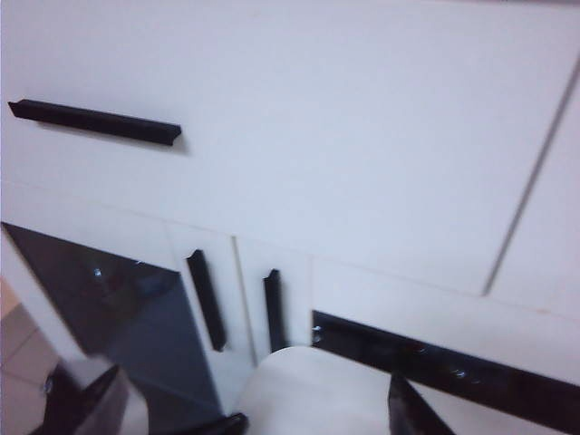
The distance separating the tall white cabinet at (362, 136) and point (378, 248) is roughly 0.091 m.
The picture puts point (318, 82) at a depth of 0.234 m.
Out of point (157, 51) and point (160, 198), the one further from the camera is point (160, 198).
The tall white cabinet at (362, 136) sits 0.246 m from the camera.
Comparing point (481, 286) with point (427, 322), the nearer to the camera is point (481, 286).
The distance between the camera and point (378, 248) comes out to 0.299 m.
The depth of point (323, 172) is 0.274 m.
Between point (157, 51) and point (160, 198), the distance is 0.131 m.
